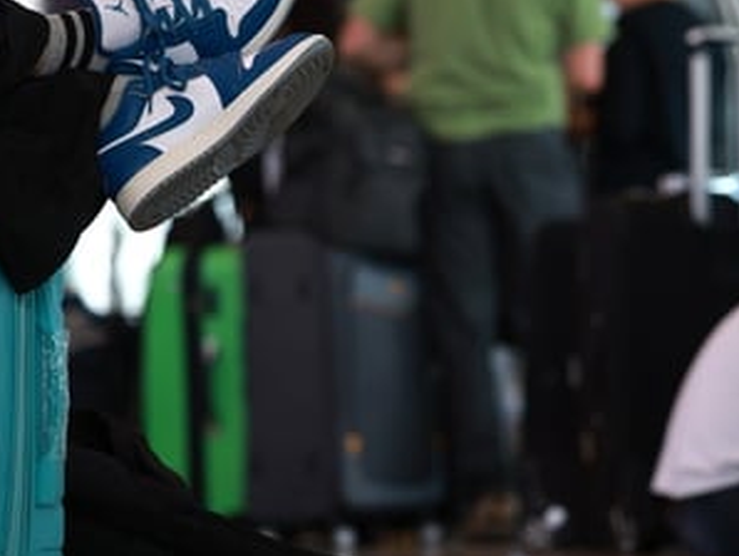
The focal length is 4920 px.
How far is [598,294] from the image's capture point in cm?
1054

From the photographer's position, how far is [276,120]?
5261mm

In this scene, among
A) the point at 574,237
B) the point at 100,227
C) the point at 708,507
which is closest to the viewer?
the point at 708,507

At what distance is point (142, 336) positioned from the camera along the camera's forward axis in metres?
11.9

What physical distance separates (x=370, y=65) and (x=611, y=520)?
2.64 meters

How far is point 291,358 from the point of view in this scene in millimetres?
11902

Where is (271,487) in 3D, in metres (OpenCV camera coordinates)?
(-0.24, 0.50, 11.85)

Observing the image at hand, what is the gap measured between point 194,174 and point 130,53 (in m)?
0.20

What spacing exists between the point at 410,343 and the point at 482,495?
42 centimetres

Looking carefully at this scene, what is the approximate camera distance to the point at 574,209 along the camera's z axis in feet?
40.5

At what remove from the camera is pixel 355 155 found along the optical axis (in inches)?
472

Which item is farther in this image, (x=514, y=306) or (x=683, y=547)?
(x=514, y=306)

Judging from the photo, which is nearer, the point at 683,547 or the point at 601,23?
the point at 683,547

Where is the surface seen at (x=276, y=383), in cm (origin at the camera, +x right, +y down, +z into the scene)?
(-23, 26, 1191)

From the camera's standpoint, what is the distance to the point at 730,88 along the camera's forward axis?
45.4 feet

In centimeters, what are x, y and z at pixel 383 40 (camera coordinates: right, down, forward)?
(4, -62, 1276)

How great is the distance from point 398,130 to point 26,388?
23.1ft

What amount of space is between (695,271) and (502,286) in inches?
78.7

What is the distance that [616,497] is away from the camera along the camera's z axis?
1041cm

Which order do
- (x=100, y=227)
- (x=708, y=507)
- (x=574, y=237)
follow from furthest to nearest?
1. (x=100, y=227)
2. (x=574, y=237)
3. (x=708, y=507)

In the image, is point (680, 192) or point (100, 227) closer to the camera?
point (680, 192)

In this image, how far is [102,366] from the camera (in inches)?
473

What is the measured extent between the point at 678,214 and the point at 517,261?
1.85 meters
